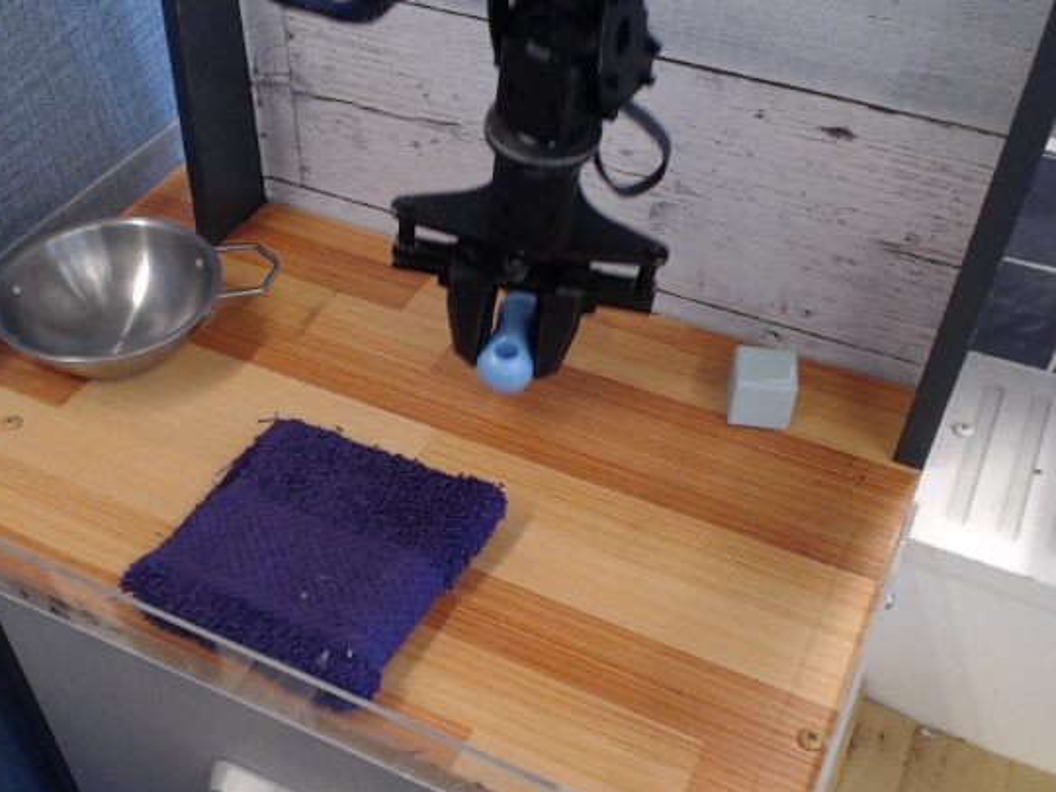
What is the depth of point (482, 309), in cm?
45.8
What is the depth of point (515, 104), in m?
0.390
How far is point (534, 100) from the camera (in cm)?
38.4
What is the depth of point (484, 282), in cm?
44.3
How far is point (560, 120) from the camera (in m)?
0.383
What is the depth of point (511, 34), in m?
0.375
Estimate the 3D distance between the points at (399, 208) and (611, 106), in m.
0.092
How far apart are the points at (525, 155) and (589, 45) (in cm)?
4.0
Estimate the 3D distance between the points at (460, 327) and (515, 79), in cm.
10.9
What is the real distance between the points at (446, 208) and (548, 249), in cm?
4.3
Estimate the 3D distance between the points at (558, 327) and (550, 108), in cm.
9.5
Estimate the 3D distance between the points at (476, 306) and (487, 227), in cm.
3.5
